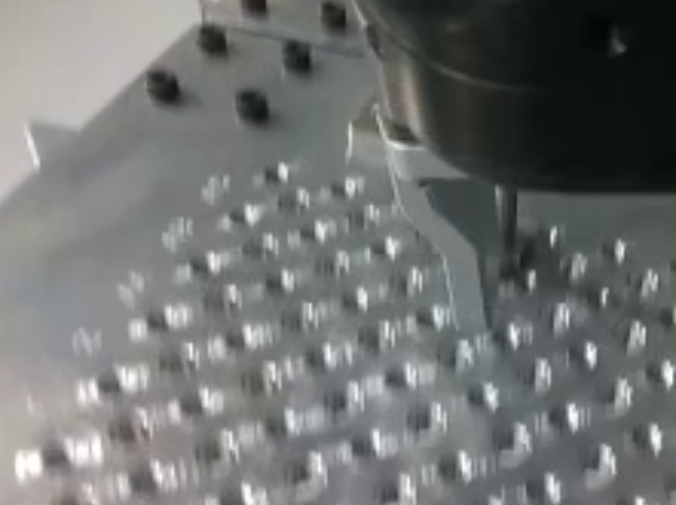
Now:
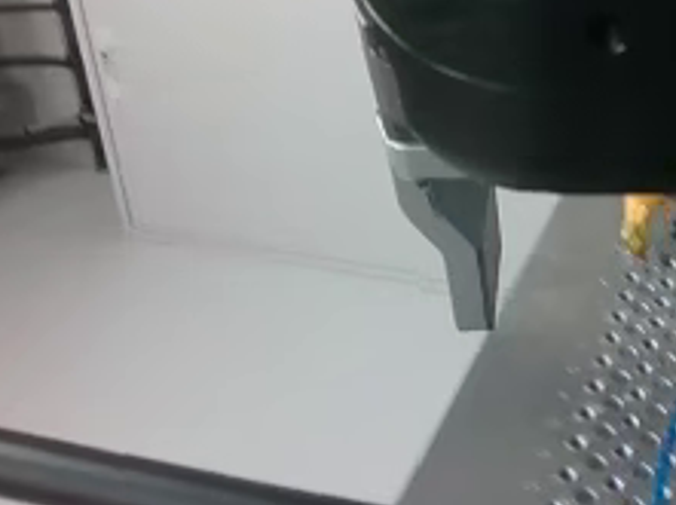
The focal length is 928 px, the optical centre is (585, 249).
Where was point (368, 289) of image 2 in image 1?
hidden
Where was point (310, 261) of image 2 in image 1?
out of view
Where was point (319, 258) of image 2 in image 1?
out of view
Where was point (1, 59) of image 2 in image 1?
out of view
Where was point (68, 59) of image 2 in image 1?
out of view
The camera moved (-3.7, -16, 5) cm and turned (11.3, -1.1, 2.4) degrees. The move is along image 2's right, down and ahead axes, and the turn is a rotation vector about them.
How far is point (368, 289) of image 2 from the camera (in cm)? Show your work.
Match in image 1: hidden, so can't triangulate
Depth by eye ≈ 171.4 cm
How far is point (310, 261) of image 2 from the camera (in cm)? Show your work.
Match in image 1: out of view, so can't triangulate
Depth by eye ≈ 174.5 cm
